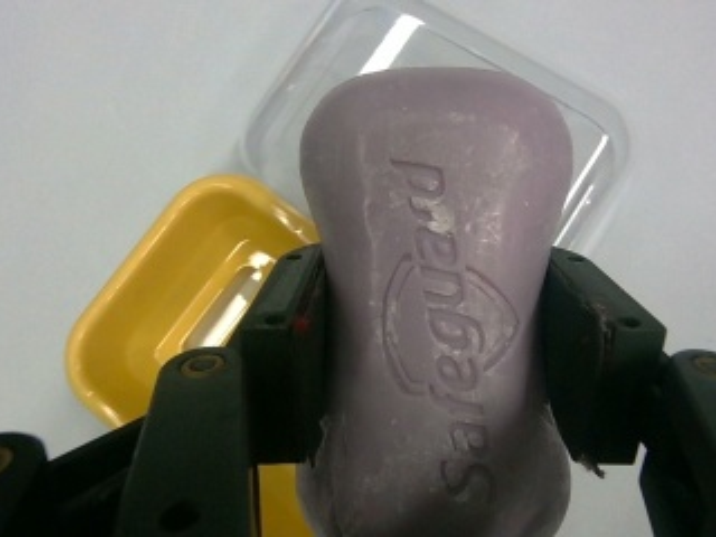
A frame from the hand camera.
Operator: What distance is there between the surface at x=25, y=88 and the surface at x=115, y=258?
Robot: around 0.089 metres
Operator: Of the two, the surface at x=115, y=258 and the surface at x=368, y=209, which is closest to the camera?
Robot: the surface at x=368, y=209
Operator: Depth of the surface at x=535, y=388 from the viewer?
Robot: around 0.079 metres
